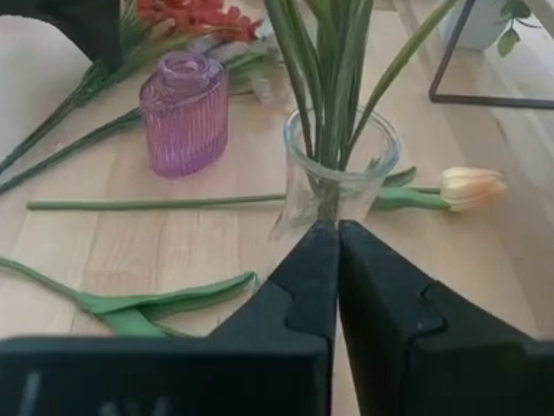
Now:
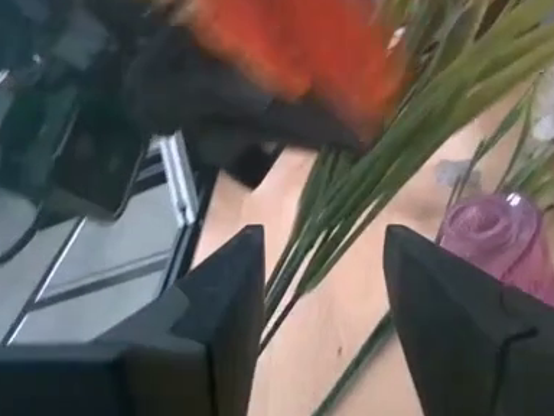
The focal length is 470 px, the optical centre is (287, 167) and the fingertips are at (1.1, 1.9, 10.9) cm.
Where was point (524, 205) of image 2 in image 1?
[218, 68]
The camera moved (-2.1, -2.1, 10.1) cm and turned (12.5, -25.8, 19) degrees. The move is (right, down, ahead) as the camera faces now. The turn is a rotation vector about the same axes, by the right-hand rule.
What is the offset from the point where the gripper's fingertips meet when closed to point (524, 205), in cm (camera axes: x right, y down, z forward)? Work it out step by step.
Match in image 1: (218, 68)
Lens distortion: small
Without the rotation = (218, 68) rotated by (-12.5, 25.8, -19) degrees = (419, 163)
Parallax in x = 419 - 524 = -105 px
Pixels from centre = 419 - 287 = 132 px
Depth = (focal length · move right - pixels from centre · move ahead) / parallax = (470 · (-2.1) - 132 · 10.1) / (-105) = (-987 - 1333.2) / (-105) = -2320.2 / (-105) = 22.1 cm
Right of the camera = (x - centre x) · depth / focal length = (524 - 287) · 22.1 / 470 = 11.1 cm
Down from the camera = (y - centre y) · depth / focal length = (205 - 167) · 22.1 / 470 = 1.8 cm
From the fingertips = (right, down, depth) - fingertips = (11.1, 1.8, 22.1) - (1.1, 1.9, 10.9) = (10.0, -0.1, 11.2) cm
Between the fingers? no
